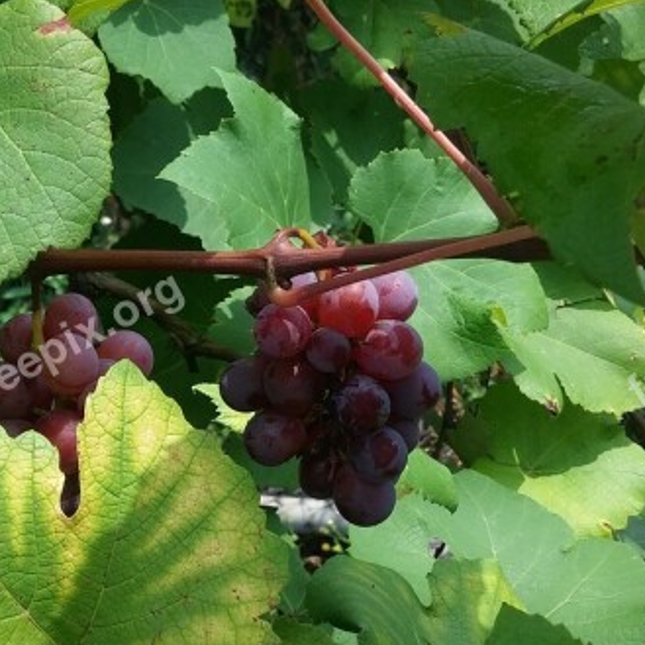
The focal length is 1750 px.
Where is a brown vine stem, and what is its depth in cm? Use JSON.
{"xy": [287, 257], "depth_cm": 60.5}
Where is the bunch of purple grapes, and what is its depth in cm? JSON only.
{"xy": [338, 391], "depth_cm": 64.1}
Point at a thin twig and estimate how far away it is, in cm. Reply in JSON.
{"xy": [404, 263], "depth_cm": 56.6}
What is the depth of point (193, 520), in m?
0.609
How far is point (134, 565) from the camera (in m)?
0.610
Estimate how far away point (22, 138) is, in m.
0.604
